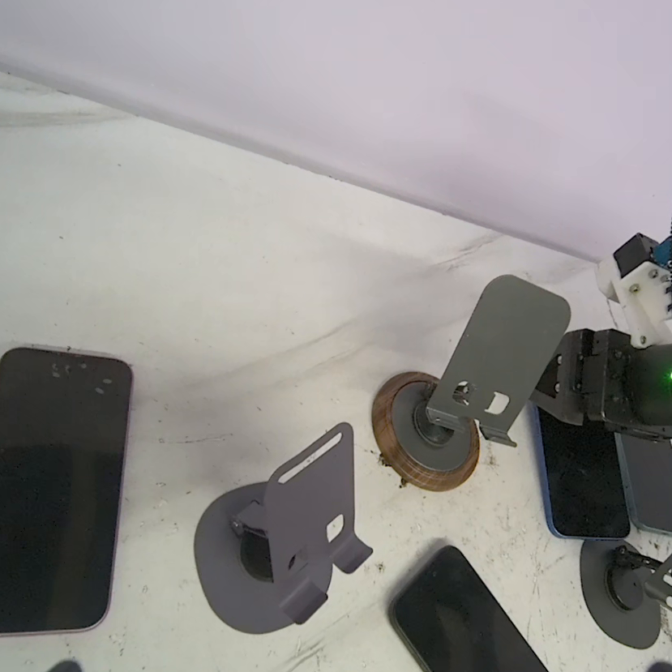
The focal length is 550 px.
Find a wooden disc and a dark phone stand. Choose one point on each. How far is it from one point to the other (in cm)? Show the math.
Wooden disc: pixel (423, 477), depth: about 40.3 cm
Dark phone stand: pixel (272, 535), depth: about 25.0 cm
Offset in the image plane: about 8.3 cm
Depth offset = 40.3 - 25.0 = 15.3 cm
Total distance = sqrt(offset in the image plane^2 + depth offset^2) = sqrt(8.3^2 + 15.3^2) = 17.4 cm
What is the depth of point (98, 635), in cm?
28.0
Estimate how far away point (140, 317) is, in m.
0.372
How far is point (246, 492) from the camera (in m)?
0.347
